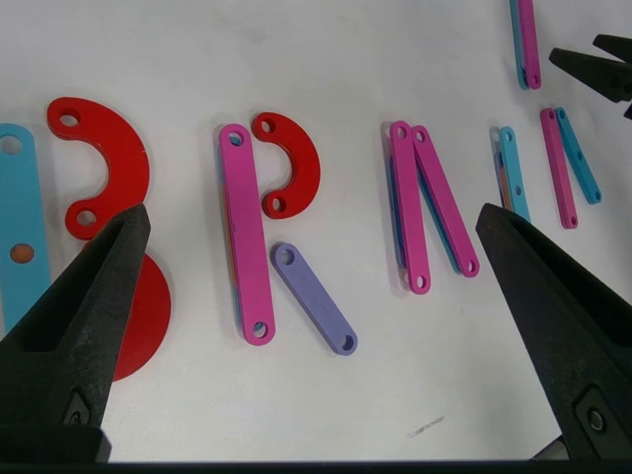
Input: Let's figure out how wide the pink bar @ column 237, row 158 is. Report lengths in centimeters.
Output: 2.1
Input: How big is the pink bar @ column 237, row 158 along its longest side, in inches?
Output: 5.1
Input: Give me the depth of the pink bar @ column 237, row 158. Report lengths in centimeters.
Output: 25.2
